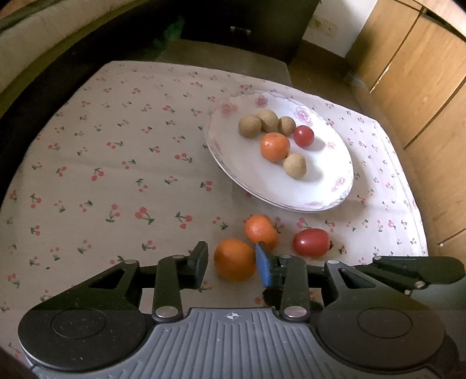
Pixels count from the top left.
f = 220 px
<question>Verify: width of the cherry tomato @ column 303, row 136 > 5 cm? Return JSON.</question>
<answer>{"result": false}</answer>
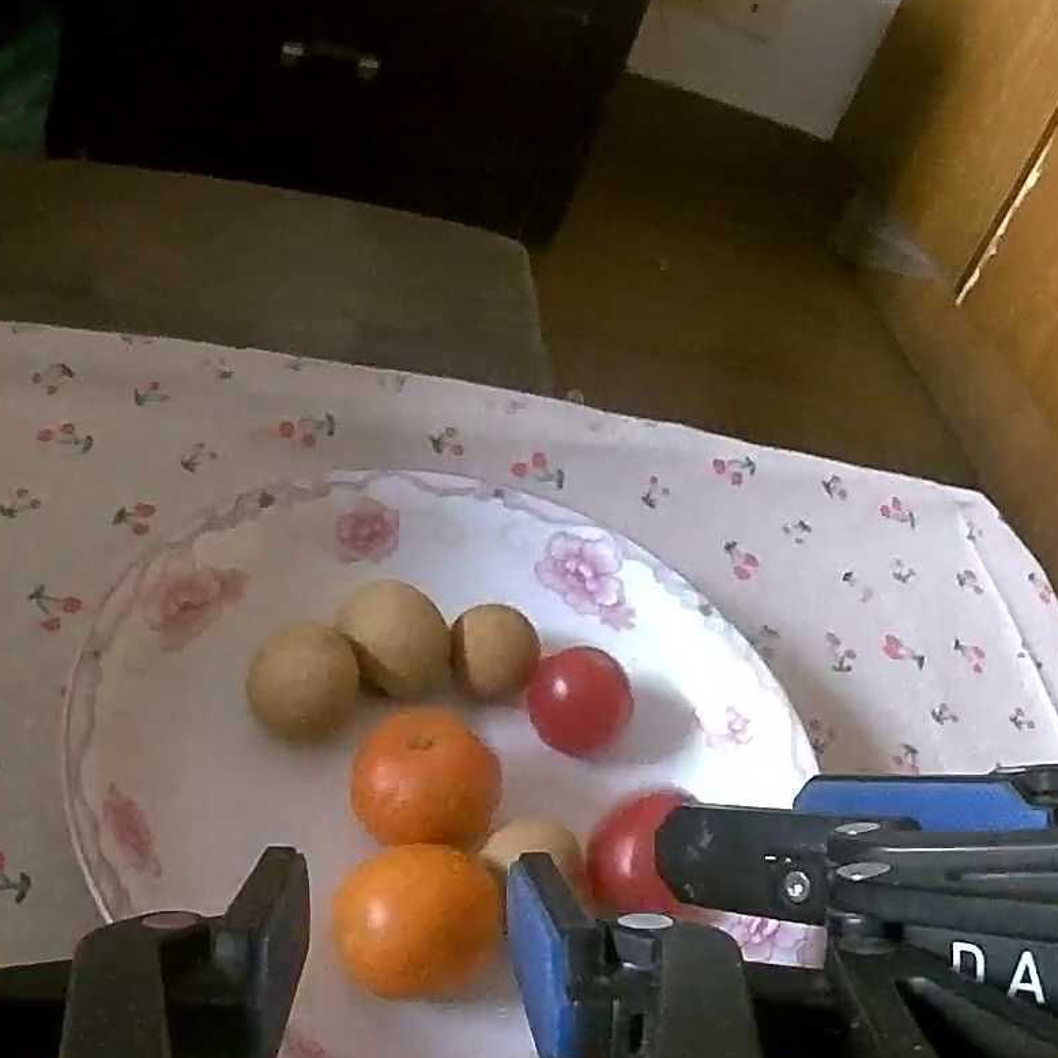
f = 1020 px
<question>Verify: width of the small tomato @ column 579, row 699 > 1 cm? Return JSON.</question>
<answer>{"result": true}</answer>
